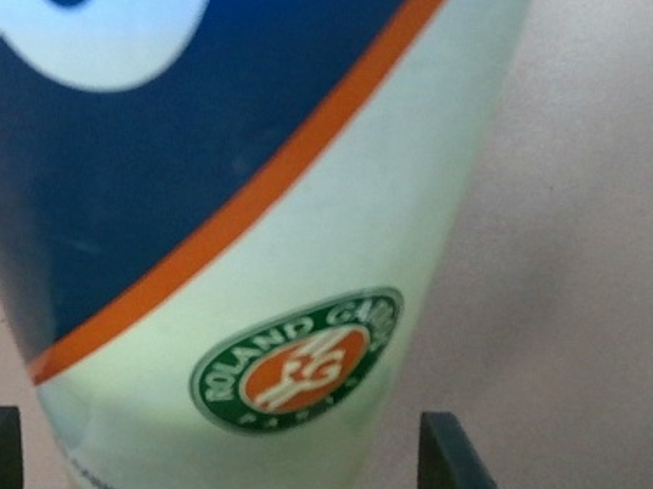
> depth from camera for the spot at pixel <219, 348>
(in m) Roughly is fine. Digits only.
0.08
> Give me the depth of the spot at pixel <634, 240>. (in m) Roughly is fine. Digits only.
0.27
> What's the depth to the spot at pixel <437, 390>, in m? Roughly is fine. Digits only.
0.22
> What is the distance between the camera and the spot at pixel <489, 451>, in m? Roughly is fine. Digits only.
0.21
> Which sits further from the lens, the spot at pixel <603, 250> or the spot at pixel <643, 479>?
spot at pixel <603, 250>
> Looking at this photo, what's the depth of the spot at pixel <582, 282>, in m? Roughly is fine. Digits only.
0.26
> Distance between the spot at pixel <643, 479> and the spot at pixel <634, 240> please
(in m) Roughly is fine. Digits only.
0.10
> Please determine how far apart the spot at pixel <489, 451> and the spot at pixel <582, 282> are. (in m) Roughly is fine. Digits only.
0.08
